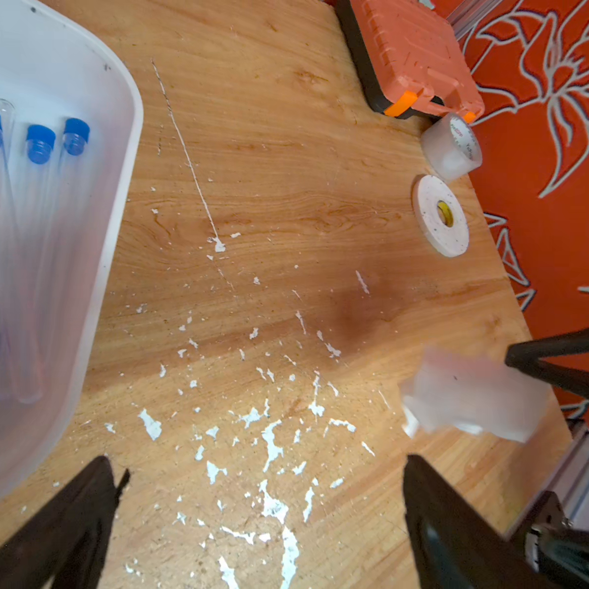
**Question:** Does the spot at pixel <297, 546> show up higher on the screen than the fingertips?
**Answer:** No.

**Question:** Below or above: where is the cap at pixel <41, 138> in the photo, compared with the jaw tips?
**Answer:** In the photo, the cap at pixel <41, 138> is above the jaw tips.

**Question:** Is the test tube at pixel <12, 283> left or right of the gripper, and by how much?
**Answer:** I'd say 0.147 meters left.

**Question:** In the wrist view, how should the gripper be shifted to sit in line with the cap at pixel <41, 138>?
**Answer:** The move is 0.151 meters left and 0.070 meters up.

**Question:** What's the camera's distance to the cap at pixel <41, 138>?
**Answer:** 0.227 meters, roughly.

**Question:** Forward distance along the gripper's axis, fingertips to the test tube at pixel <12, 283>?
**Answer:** Still 0.112 meters.

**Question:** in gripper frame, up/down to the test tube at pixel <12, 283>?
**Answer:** Around 0.001 meters up, I think.

